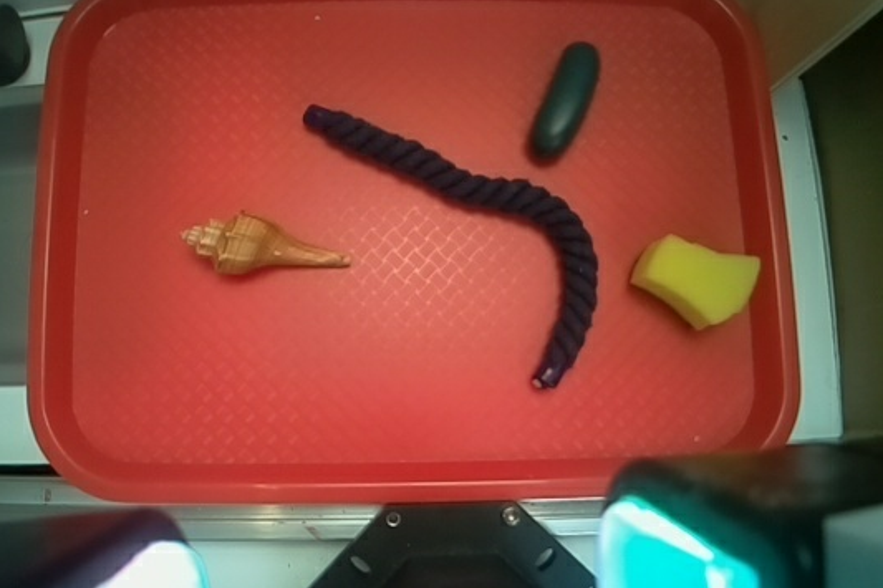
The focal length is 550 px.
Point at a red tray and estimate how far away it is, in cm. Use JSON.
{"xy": [401, 457], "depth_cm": 29.1}
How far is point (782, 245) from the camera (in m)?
0.29
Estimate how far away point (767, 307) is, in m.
0.29
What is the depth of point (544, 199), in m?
0.29
